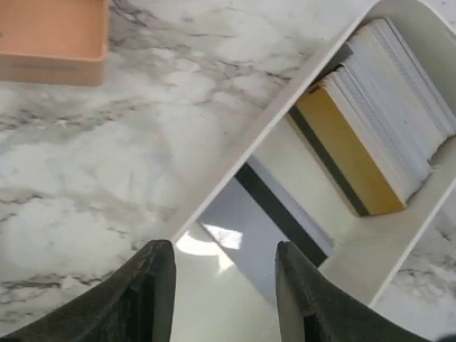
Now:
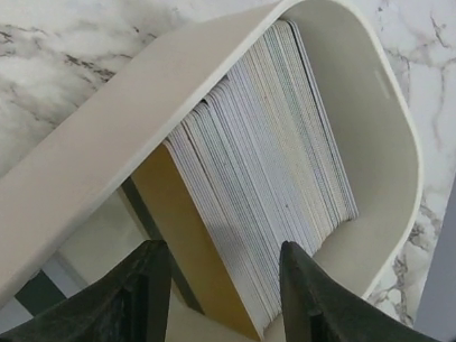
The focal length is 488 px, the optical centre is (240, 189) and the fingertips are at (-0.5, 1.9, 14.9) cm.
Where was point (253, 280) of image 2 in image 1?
[391, 170]
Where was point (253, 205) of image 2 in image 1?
[382, 121]
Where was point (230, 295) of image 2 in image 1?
[380, 181]
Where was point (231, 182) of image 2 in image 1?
[365, 107]
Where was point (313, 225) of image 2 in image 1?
[427, 135]
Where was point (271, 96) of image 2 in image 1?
[381, 61]
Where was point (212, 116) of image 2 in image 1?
[348, 73]
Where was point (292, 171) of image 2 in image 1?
[405, 103]
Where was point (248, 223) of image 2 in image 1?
[381, 132]
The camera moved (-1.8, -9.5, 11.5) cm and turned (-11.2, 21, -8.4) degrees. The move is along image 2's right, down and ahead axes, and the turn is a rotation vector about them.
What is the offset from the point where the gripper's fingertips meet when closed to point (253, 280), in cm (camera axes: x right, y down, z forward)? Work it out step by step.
Same point in image 1: (391, 170)
Lens distortion: small
Without the rotation = (391, 170) rotated by (11.2, -21, 8.4) degrees = (217, 84)
Disparity in y = 84 - 280 = -196 px
Pixels from centre = 84 - 189 = -105 px
Depth = (focal length * move down - pixels from centre * move ahead) / disparity = (488 * (-9.5) - (-105) * 11.5) / (-196) = (-4636 - (-1207.5)) / (-196) = -3428.5 / (-196) = 17.5 cm
Right of the camera = (x - centre x) * depth / focal length = (253 - 240) * 17.5 / 488 = 0.5 cm
Down from the camera = (y - centre y) * depth / focal length = (280 - 189) * 17.5 / 488 = 3.3 cm
Offset = (right, down, depth) - fingertips = (0.5, 3.3, 17.5) - (-0.5, 1.9, 14.9) = (1.0, 1.4, 2.6) cm
Would the fingertips close on that exact spot? no
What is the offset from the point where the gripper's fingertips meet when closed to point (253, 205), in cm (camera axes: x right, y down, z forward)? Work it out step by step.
Same point in image 1: (382, 121)
Lens distortion: small
Without the rotation = (382, 121) rotated by (11.2, -21, 8.4) degrees = (217, 33)
Disparity in y = 33 - 205 = -172 px
Pixels from centre = 33 - 189 = -156 px
Depth = (focal length * move down - pixels from centre * move ahead) / disparity = (488 * (-9.5) - (-156) * 11.5) / (-172) = (-4636 - (-1794)) / (-172) = -2842 / (-172) = 16.5 cm
Right of the camera = (x - centre x) * depth / focal length = (253 - 240) * 16.5 / 488 = 0.4 cm
Down from the camera = (y - centre y) * depth / focal length = (205 - 189) * 16.5 / 488 = 0.5 cm
Offset = (right, down, depth) - fingertips = (0.4, 0.5, 16.5) - (-0.5, 1.9, 14.9) = (0.9, -1.4, 1.6) cm
Would the fingertips close on that exact spot? no
